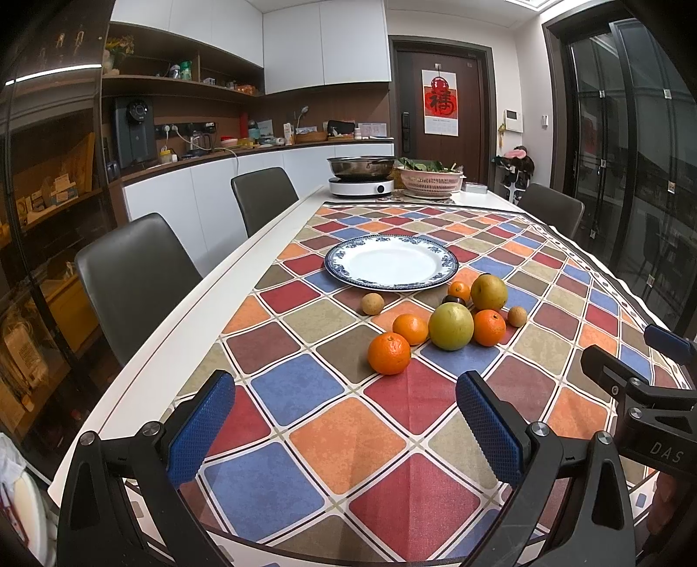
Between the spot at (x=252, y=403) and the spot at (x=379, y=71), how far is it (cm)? roughly 221.1 cm
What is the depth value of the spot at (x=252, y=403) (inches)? Its depth is about 8.5 in.
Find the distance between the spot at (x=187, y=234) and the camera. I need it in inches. I'd estimate 38.0 in.
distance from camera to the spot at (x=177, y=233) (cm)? Roughly 90.8 cm from the viewpoint.
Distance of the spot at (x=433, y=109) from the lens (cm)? It's roughly 193.7 cm from the lens.
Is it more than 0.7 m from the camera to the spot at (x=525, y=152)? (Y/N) Y
